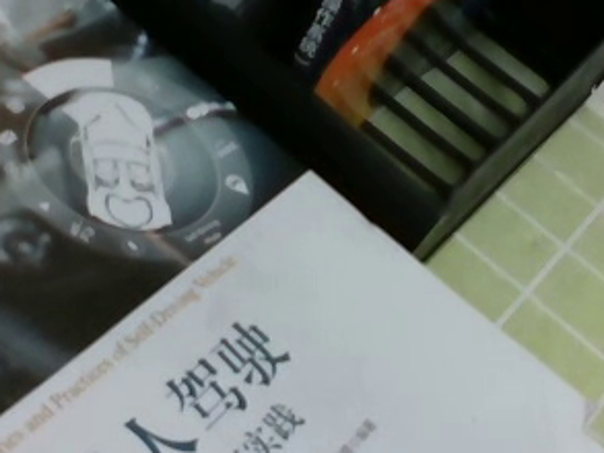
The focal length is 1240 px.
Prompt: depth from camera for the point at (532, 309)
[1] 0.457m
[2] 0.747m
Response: [1] 0.457m

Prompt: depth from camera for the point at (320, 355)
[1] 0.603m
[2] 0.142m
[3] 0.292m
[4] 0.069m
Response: [3] 0.292m

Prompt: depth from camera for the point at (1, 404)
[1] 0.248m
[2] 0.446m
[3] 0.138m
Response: [1] 0.248m

